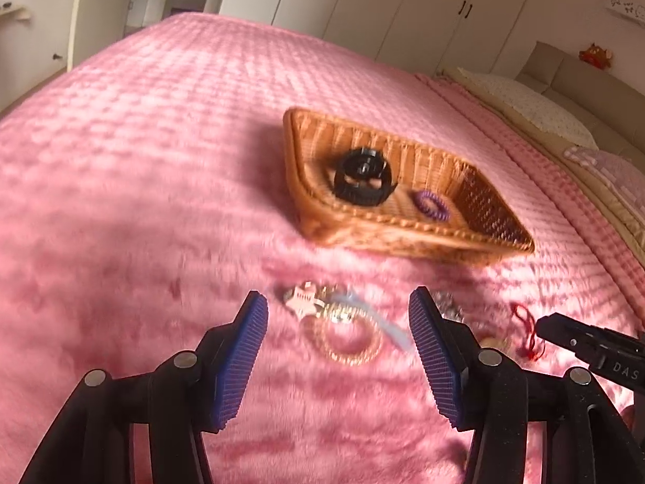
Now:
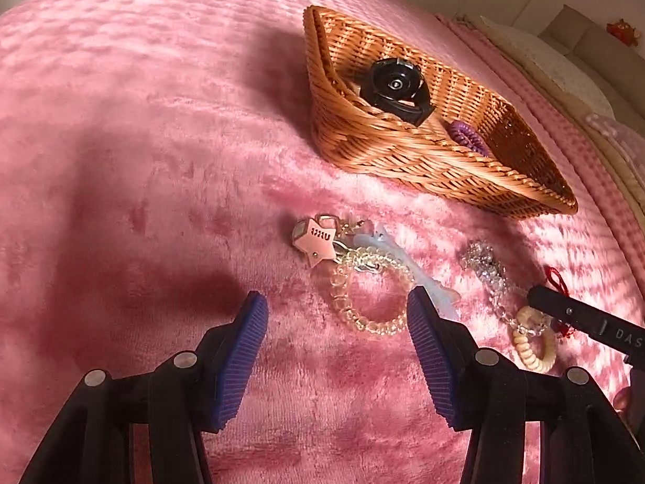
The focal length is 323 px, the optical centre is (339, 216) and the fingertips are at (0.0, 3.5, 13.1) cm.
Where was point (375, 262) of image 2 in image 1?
[347, 314]
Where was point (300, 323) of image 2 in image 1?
[292, 357]
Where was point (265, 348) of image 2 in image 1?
[268, 373]
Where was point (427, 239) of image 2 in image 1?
[392, 294]
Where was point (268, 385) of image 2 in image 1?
[271, 397]
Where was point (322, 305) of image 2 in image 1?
[308, 345]
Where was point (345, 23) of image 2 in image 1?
[319, 119]
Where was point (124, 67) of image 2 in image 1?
[146, 171]
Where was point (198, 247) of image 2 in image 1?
[219, 309]
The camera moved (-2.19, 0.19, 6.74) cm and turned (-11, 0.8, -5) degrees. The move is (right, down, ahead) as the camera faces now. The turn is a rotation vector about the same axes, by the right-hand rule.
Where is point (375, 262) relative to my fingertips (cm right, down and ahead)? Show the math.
Same point in image 1: (347, 314)
Lens distortion: small
Corrected for the turn = (347, 314) rotated by (11, -0.8, 5) degrees = (337, 249)
Shift in x = 337 - 375 = -38 px
Pixels from centre = 337 - 339 = -2 px
Depth = (focal length * move right - pixels from centre * move ahead) / shift = (323 * (-2.19) - (-2) * 6.74) / (-38) = (-707.37 - (-13.48)) / (-38) = -693.89 / (-38) = 18.3 cm
Right of the camera = (x - centre x) * depth / focal length = (375 - 339) * 18.3 / 323 = 2.0 cm
Down from the camera = (y - centre y) * depth / focal length = (262 - 216) * 18.3 / 323 = 2.6 cm
From the fingertips = (right, down, depth) - fingertips = (2.0, 2.6, 18.3) - (0.0, 3.5, 13.1) = (2.0, -0.9, 5.2) cm
If I closed now, would that point be between the fingertips? no
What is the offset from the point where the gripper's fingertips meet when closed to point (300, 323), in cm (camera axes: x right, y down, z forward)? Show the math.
Same point in image 1: (292, 357)
Lens distortion: too large to triangulate
Depth by eye ≈ 13.7 cm
Right of the camera ≈ -1.7 cm
Down from the camera ≈ 4.8 cm
From the fingertips = (right, down, depth) - fingertips = (-1.7, 4.8, 13.7) - (0.0, 3.5, 13.1) = (-1.7, 1.3, 0.6) cm
If I closed now, would that point be between the fingertips? maybe
